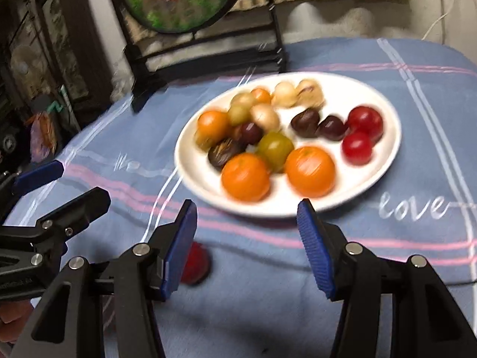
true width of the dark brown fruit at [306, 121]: 3.0 cm.
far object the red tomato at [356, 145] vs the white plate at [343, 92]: The white plate.
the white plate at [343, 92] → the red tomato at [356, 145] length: 12.5 cm.
